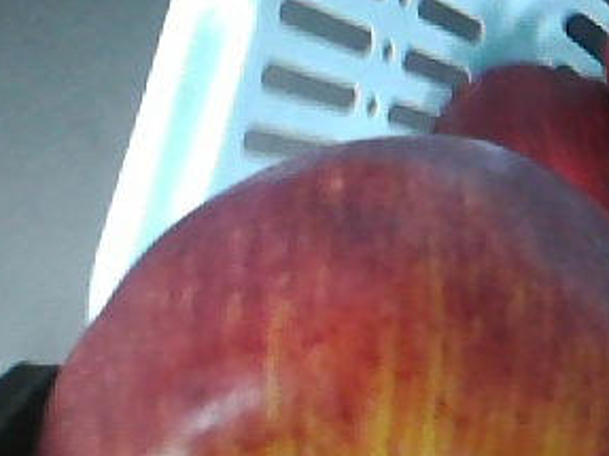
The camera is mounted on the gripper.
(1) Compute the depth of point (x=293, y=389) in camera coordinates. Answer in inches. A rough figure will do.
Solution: Maybe 3 in.
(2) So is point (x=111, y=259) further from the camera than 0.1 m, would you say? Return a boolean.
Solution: true
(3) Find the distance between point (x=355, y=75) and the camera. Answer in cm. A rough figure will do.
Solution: It's 29 cm away.
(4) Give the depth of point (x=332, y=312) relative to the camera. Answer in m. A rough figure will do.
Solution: 0.09 m from the camera.
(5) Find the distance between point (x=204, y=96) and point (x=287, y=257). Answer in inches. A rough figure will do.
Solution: About 6 in.
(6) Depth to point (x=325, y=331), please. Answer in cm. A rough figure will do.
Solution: Somewhere near 8 cm.
